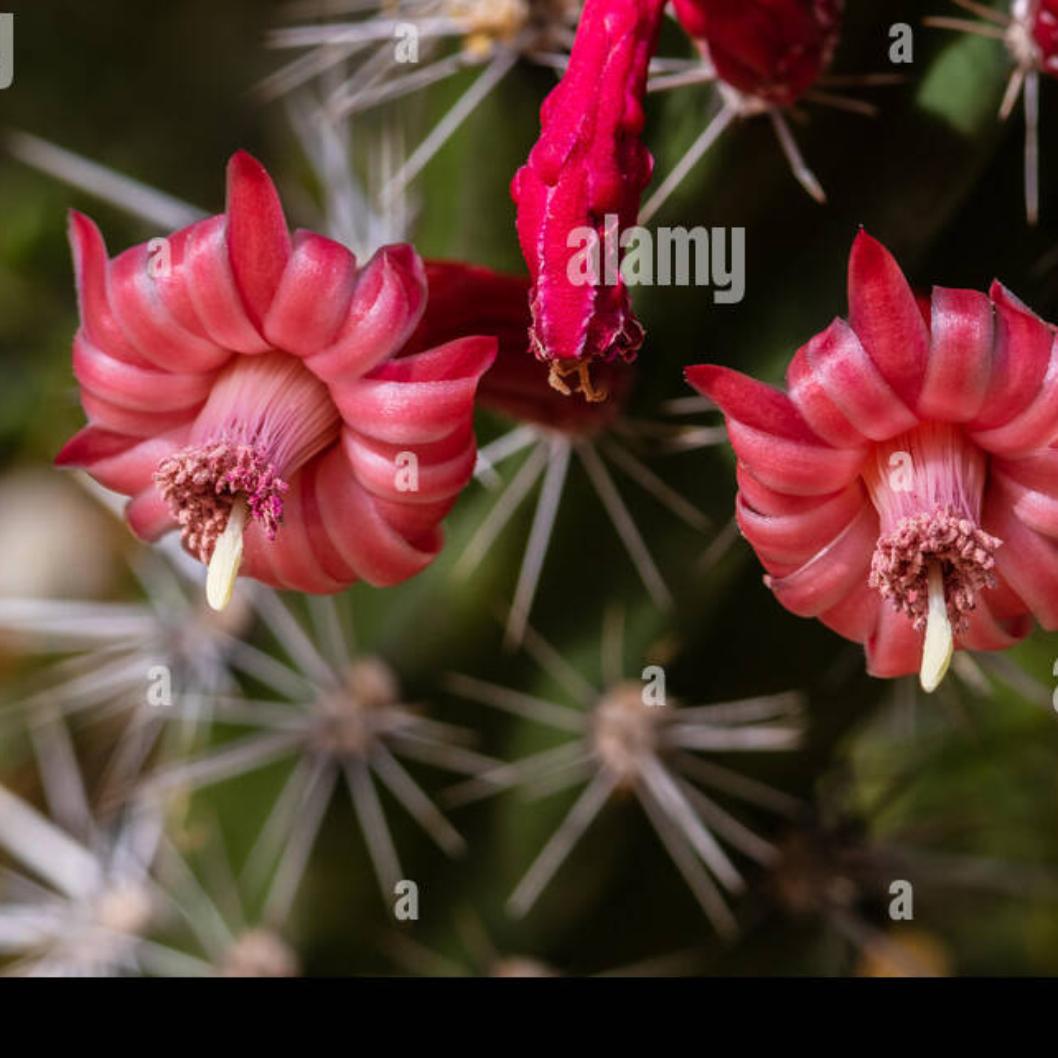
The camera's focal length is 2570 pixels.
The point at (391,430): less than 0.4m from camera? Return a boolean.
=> True
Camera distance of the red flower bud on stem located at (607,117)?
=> Around 22.2cm.
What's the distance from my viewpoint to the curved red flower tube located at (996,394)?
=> Depth: 22.3cm.
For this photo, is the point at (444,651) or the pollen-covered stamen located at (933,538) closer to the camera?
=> The pollen-covered stamen located at (933,538) is in front.
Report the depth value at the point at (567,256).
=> 21.8cm.
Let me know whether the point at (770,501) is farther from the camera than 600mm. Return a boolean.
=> False
